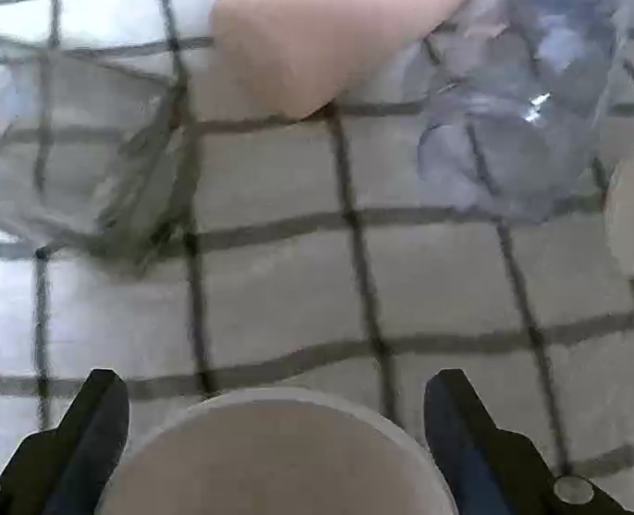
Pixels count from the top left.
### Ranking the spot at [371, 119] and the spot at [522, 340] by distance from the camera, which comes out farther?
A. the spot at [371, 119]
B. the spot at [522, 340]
A

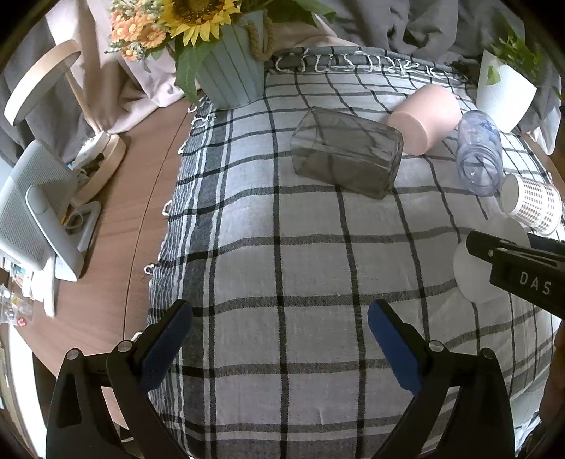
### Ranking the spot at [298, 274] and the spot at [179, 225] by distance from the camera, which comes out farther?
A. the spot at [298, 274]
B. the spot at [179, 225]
B

